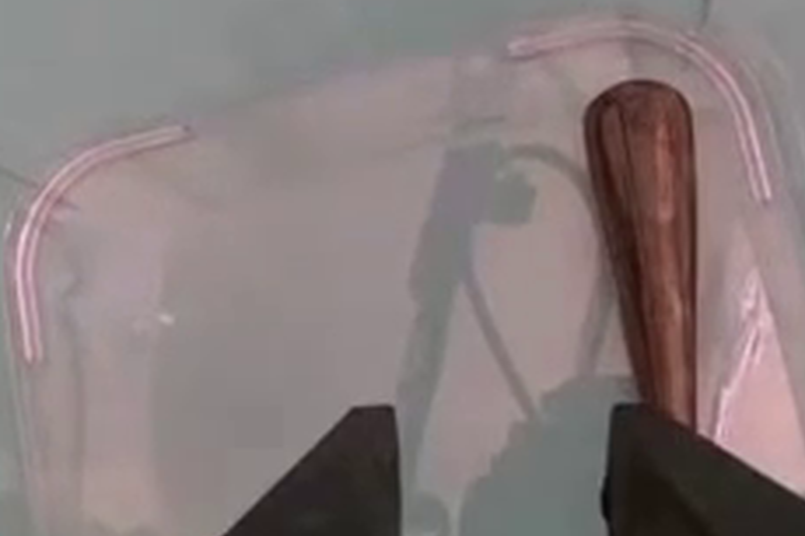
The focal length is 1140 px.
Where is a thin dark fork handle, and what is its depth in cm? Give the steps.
Position in the image: (642, 113)
Opposite edges: (607, 253), (694, 253)
Size in the image = 694 - 607 = 87 px
Physical size ~ 1.5 cm
Distance = focal length * physical size / size in the image = 1140 * 1.5 / 87 = 19.7 cm
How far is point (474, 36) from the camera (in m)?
0.217
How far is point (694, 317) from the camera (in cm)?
20.0
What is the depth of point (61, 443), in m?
0.221
